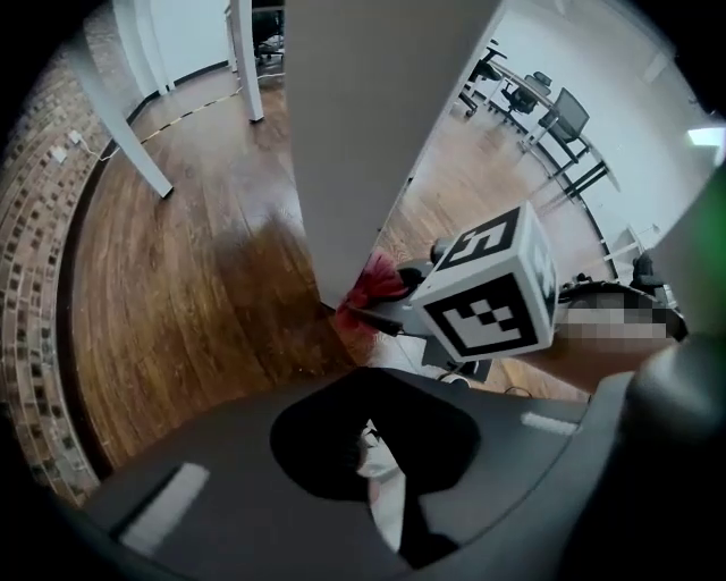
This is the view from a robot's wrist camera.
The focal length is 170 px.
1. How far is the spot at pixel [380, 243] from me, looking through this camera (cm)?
44.6
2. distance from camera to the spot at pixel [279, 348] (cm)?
32.5
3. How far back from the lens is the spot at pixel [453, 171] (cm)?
63.6
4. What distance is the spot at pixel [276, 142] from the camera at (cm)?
48.9
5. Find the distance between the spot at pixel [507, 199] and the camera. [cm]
69.9
